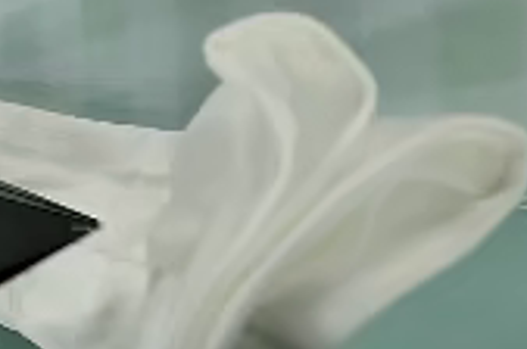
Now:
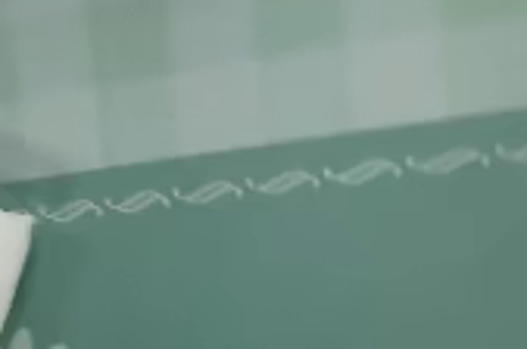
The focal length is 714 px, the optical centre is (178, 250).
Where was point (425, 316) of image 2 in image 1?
out of view
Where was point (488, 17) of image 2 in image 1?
out of view
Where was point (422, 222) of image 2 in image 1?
out of view
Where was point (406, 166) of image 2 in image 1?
out of view
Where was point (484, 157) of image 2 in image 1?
out of view
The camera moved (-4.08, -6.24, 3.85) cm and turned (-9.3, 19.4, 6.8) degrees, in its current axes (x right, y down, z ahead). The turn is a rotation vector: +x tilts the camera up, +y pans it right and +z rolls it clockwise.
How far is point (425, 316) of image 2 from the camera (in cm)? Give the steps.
In image 1: out of view, so can't triangulate
Depth by eye ≈ 33.3 cm
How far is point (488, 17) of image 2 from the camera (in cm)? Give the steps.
In image 1: out of view, so can't triangulate
Depth by eye ≈ 31.3 cm
